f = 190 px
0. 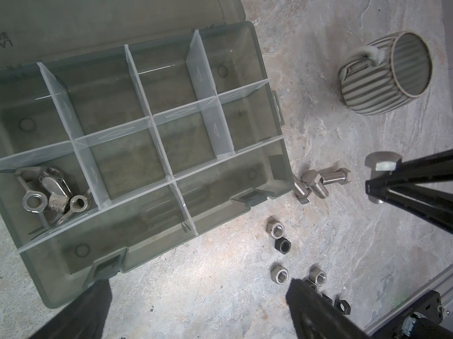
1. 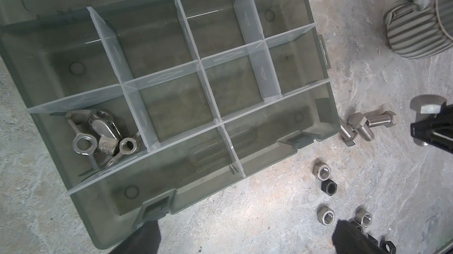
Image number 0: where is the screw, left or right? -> Right.
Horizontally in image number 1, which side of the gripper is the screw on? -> Right.
